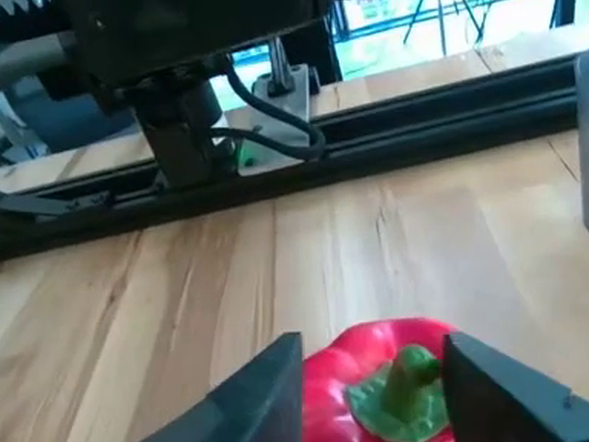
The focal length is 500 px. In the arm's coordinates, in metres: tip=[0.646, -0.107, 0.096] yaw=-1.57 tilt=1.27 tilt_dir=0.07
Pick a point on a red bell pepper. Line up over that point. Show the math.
Red bell pepper: pixel (390, 428)
Where the gripper would land: (389, 380)
Error right in the image ≈ -0.002 m
Error up in the image ≈ -0.007 m
Image right, in the arm's axes = (cos(yaw), sin(yaw)) = (cos(-1.57), sin(-1.57)) = (0.001, -1.000)
Image up, in the arm's axes = (-sin(yaw), cos(yaw)) = (1.000, 0.001)
Move = error right × image right + error up × image up = -0.002 × (0.001, -1.000) + (-0.007) × (1.000, 0.001) = (-0.007, 0.002) m
Goal = tip + move = (0.646, -0.107) + (-0.007, 0.002) = (0.639, -0.105) m
Length of the move = √((-0.007)² + 0.002²) = 0.007 m
Lined up already (within 0.02 m)? 0.007 < 0.02, so yes
